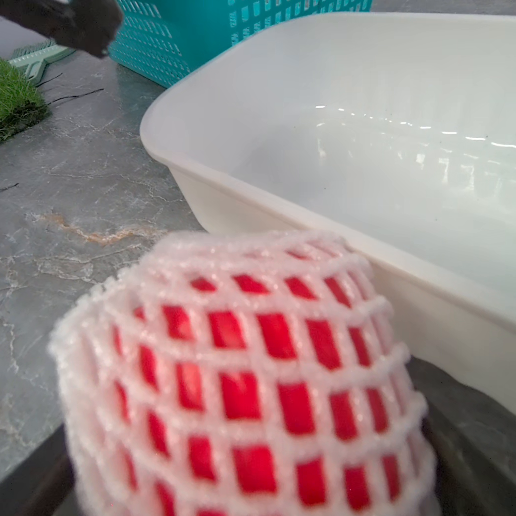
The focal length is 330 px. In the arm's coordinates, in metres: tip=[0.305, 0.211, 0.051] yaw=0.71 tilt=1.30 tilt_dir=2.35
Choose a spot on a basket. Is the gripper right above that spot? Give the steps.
Basket: at (197, 3)
Going straight down, the gripper lands at: (276, 447)
Error right in the image ≈ -0.027 m
Error up in the image ≈ 0.201 m
Image right, in the arm's axes = (cos(yaw), sin(yaw)) = (cos(0.71), sin(0.71)) = (0.758, 0.652)
Image up, in the arm's axes = (-sin(yaw), cos(yaw)) = (-0.652, 0.758)
Move = error right × image right + error up × image up = -0.027 × (0.758, 0.652) + 0.201 × (-0.652, 0.758) = (-0.152, 0.135) m
Goal = tip + move = (0.305, 0.211) + (-0.152, 0.135) = (0.153, 0.346) m
Distance to move = √((-0.152)² + 0.135²) = 0.203 m
Lined up (within 0.02 m)? 0.203 ≥ 0.02, so no
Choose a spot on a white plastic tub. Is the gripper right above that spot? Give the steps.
White plastic tub: at (507, 152)
Going straight down, the gripper lands at: (276, 447)
Error right in the image ≈ 0.135 m
Error up in the image ≈ 0.124 m
Image right, in the arm's axes = (cos(yaw), sin(yaw)) = (cos(0.71), sin(0.71)) = (0.758, 0.652)
Image up, in the arm's axes = (-sin(yaw), cos(yaw)) = (-0.652, 0.758)
Move = error right × image right + error up × image up = 0.135 × (0.758, 0.652) + 0.124 × (-0.652, 0.758) = (0.021, 0.182) m
Goal = tip + move = (0.305, 0.211) + (0.021, 0.182) = (0.326, 0.393) m
Distance to move = √(0.021² + 0.182²) = 0.183 m
Lined up (within 0.02 m)? 0.183 ≥ 0.02, so no
